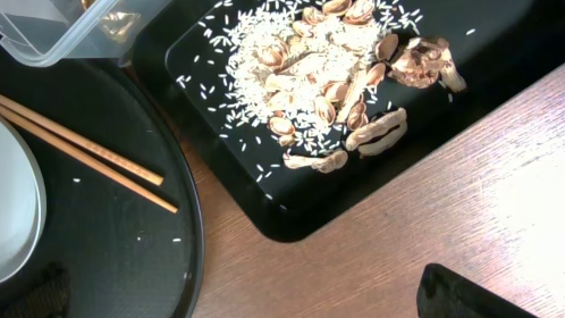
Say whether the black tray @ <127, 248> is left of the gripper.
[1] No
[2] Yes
2

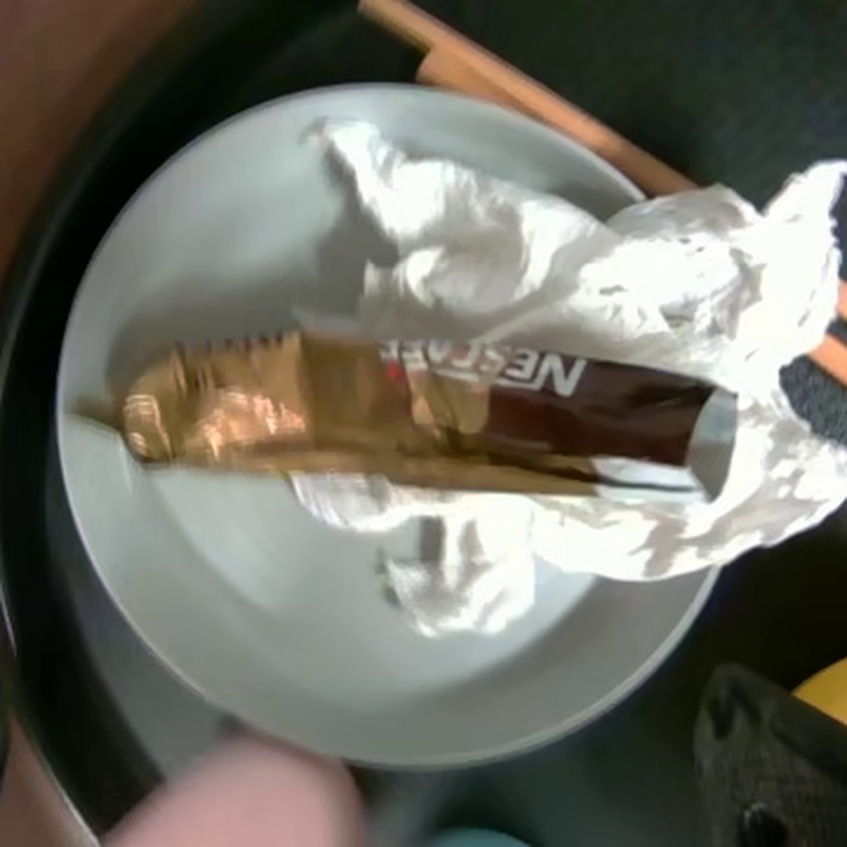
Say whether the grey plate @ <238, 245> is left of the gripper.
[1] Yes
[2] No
1

